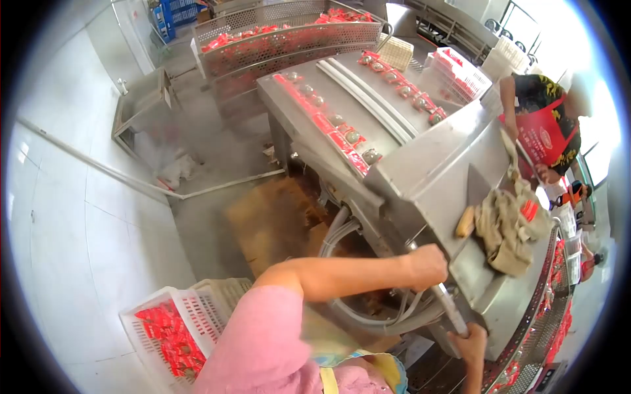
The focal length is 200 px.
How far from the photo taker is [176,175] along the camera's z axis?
1278 millimetres

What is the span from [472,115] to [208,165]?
1661mm

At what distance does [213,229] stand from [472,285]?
1.229 meters

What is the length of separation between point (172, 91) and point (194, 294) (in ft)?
4.854

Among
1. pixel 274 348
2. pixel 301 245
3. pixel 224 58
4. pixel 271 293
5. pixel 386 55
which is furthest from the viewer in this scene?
pixel 386 55

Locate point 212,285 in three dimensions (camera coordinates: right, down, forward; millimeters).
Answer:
(-417, 374, 666)

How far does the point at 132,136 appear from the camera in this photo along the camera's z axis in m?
0.879

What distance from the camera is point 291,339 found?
176 millimetres

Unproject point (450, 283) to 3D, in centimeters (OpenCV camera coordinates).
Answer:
(30.9, 21.2, 35.6)

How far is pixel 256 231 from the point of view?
122.7 cm

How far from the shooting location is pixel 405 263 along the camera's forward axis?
11.28 inches

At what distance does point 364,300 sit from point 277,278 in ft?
3.721

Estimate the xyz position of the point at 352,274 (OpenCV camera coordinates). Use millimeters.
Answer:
(52, 118, 270)

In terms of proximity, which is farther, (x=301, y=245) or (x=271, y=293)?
(x=301, y=245)

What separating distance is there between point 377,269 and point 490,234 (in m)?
0.307

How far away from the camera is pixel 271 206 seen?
4.296ft

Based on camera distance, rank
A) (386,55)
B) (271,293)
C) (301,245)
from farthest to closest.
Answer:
1. (386,55)
2. (301,245)
3. (271,293)

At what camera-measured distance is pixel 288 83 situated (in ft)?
2.370

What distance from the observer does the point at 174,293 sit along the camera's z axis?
1.393 ft

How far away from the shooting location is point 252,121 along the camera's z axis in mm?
1393

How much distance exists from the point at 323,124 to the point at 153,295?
31.64 inches

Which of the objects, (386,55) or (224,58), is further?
(386,55)
